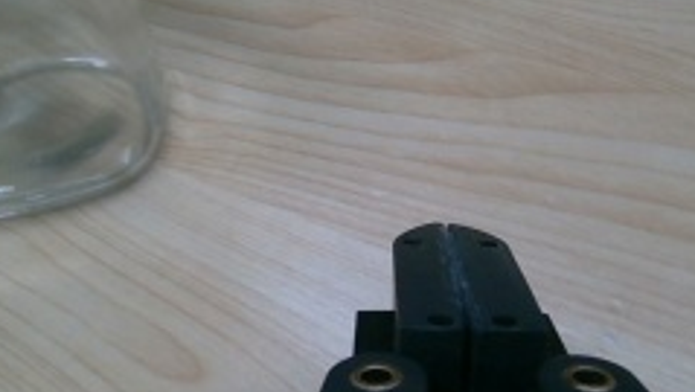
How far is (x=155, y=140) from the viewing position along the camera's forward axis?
19.8 centimetres

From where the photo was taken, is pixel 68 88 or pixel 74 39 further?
pixel 74 39

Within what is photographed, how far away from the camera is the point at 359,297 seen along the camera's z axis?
0.491ft

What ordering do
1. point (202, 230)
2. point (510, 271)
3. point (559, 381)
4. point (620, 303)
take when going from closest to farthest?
point (559, 381) → point (510, 271) → point (620, 303) → point (202, 230)

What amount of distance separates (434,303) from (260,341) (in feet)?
0.23

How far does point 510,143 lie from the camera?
7.03 inches

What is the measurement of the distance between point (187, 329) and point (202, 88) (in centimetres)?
9.2

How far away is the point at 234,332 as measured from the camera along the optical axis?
14.8cm

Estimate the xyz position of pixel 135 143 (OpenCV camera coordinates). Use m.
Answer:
(-0.064, -0.015, 0.199)

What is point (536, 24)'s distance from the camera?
0.22 m

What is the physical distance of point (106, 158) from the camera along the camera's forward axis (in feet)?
0.64

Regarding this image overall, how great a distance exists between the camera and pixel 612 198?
0.16 m

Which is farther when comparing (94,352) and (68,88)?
(68,88)

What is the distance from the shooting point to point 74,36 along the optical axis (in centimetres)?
24.5

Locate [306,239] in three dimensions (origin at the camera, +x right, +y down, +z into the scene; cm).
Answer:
(-1.0, 1.1, 16.4)

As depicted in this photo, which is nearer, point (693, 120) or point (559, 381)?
point (559, 381)

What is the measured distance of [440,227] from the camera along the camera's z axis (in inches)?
4.87

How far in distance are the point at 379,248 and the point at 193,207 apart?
0.178 feet

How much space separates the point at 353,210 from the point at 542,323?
0.312ft

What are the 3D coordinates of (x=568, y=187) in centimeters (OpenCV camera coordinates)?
(5.9, -0.2, 16.5)

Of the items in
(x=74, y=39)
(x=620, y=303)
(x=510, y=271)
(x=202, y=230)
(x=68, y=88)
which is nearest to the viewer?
(x=510, y=271)

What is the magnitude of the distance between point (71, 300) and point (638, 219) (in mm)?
144

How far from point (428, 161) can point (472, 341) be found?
10.4cm
